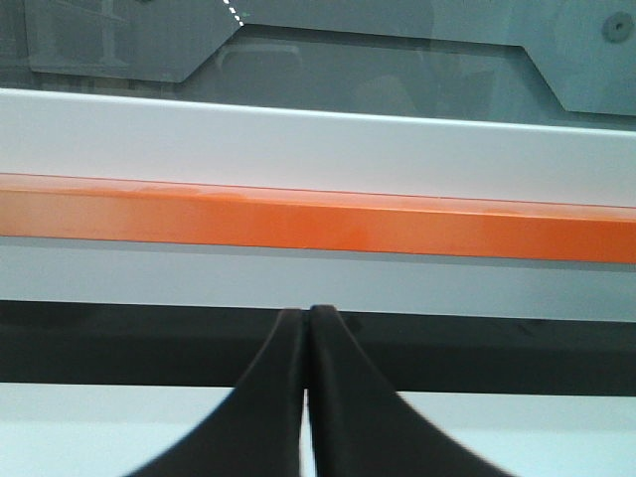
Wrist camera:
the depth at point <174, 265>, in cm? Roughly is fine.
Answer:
23 cm.
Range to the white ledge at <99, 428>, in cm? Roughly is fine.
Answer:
23 cm.
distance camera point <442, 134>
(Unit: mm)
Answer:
229 mm.
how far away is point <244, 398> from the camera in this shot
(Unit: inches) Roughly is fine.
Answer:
3 in.
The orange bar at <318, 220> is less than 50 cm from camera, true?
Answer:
Yes.
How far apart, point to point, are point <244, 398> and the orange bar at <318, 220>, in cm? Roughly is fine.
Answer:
14 cm.
